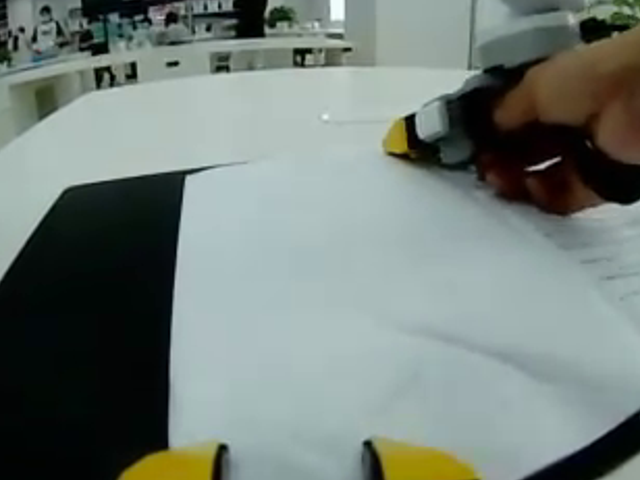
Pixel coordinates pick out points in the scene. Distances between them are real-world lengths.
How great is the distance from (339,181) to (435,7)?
112.55 inches

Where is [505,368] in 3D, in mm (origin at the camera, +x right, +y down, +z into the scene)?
(67, 46, 142)

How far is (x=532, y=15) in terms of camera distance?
212 millimetres

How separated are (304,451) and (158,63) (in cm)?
233.7

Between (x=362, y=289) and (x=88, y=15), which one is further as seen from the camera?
(x=88, y=15)

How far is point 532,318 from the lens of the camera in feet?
0.541

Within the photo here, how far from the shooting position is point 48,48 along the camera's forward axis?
440.8 cm

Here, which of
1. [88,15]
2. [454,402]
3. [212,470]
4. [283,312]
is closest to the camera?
[212,470]

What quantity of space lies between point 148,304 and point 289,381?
0.082 m

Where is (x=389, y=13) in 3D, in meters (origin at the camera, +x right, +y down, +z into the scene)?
(0.463, -1.458, 2.534)

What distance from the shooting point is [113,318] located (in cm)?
17.8

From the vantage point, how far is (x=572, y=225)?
23.7 cm

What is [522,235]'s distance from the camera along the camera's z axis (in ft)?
0.742

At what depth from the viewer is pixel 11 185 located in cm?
34.5

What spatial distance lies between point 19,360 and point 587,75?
0.289m

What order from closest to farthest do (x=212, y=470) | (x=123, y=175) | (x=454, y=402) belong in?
(x=212, y=470)
(x=454, y=402)
(x=123, y=175)

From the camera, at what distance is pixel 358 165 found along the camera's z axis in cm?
33.2

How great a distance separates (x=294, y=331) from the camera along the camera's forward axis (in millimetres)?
170

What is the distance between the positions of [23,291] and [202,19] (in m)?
4.792

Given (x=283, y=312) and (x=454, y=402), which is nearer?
(x=454, y=402)

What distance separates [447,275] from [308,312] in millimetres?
68

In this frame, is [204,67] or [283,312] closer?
[283,312]

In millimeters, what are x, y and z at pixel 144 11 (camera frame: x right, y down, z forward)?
(-1963, -2624, 4212)
